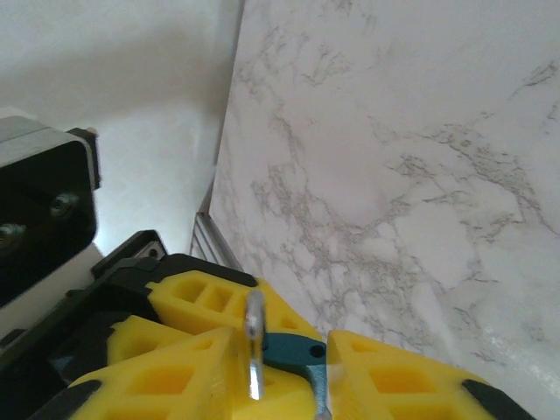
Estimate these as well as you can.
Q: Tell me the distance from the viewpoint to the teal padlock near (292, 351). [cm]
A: 10.4 centimeters
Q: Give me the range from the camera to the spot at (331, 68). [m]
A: 0.308 meters
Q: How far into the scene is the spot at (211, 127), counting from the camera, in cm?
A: 64.8 centimeters
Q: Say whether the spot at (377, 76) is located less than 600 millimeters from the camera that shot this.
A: yes
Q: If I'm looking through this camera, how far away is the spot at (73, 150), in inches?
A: 3.9 inches
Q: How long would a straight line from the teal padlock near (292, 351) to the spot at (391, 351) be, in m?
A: 0.037 meters
